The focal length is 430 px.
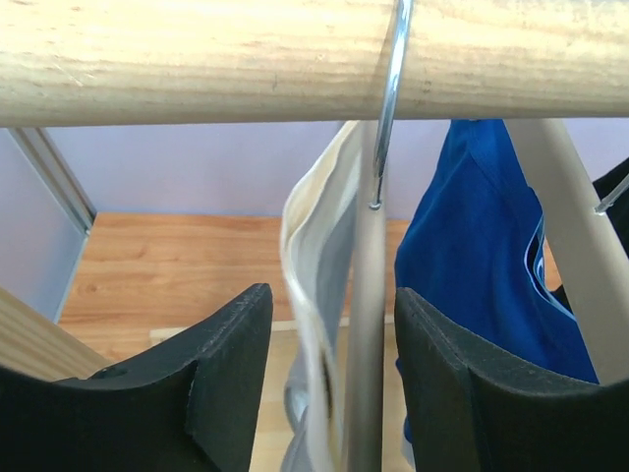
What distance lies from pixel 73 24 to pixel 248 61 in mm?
33

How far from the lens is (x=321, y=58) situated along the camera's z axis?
8.7 cm

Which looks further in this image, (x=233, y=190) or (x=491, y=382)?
(x=233, y=190)

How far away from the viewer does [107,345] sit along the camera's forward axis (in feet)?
2.04

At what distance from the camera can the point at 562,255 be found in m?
0.17

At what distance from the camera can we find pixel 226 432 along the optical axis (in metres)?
0.10

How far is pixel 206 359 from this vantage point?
83mm

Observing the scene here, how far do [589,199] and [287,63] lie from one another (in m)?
0.14

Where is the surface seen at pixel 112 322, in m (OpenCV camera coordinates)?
(-0.304, 0.130, 0.644)

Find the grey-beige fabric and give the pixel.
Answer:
(317, 245)

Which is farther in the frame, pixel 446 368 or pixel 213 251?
pixel 213 251

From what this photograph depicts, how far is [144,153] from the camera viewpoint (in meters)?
0.65

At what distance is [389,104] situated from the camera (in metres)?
0.09

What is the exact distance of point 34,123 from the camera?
3.59 inches

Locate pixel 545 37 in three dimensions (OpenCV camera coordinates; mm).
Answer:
(50, -43, 90)

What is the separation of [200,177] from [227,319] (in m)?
0.61

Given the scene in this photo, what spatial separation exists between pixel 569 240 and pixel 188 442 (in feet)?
0.52

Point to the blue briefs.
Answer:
[475,245]
